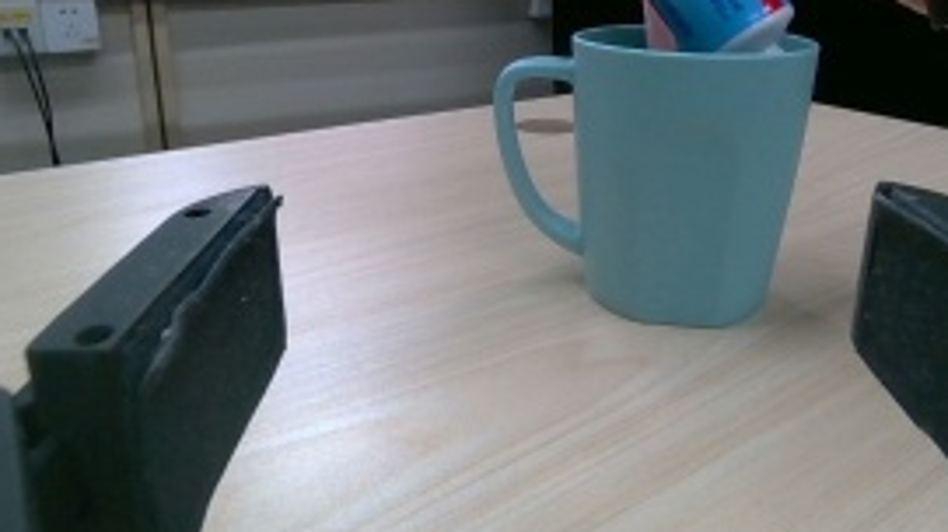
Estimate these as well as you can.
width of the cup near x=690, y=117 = 4.2 in
